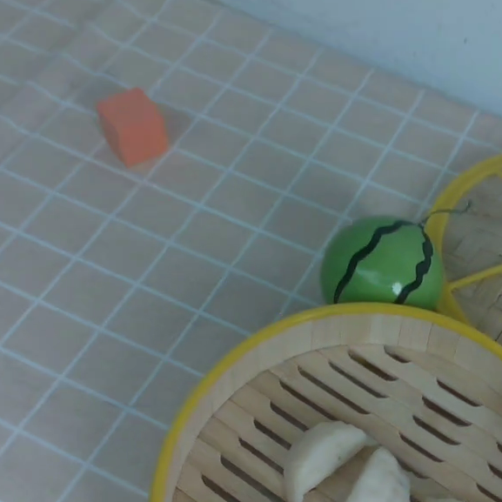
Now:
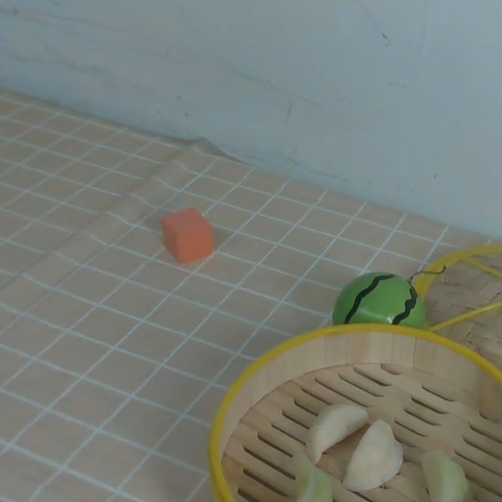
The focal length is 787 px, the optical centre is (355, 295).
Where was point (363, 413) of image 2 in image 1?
[359, 436]
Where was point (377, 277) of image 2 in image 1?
[379, 230]
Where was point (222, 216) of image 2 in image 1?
[180, 91]
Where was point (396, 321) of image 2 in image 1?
[405, 293]
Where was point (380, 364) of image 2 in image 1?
[384, 347]
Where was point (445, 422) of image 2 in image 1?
[466, 439]
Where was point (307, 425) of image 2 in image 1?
[287, 443]
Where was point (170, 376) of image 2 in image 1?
[111, 345]
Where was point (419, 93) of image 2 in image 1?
out of view
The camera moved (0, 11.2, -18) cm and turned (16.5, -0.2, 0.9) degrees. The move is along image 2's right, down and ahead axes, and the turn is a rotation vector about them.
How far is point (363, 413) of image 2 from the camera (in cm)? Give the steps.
Match in image 1: (359, 436)
Lens distortion: small
Corrected for the turn = (359, 436) rotated by (-16.5, 0.2, -0.9) degrees = (367, 690)
Parallax in y = 690 - 413 = 277 px
Pixels from centre = 690 - 295 = 395 px
Depth = (focal length * move down - pixels from centre * move ahead) / parallax = (787 * 11.2 - 395 * (-18)) / 277 = (8814.4 - (-7110)) / 277 = 15924.4 / 277 = 57.5 cm
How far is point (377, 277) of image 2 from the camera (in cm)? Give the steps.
Match in image 1: (379, 230)
Lens distortion: small
Corrected for the turn = (379, 230) rotated by (-16.5, 0.2, -0.9) degrees = (383, 459)
Parallax in y = 459 - 277 = 182 px
Pixels from centre = 459 - 295 = 164 px
Depth = (focal length * move down - pixels from centre * move ahead) / parallax = (787 * 11.2 - 164 * (-18)) / 182 = (8814.4 - (-2952)) / 182 = 11766.4 / 182 = 64.7 cm
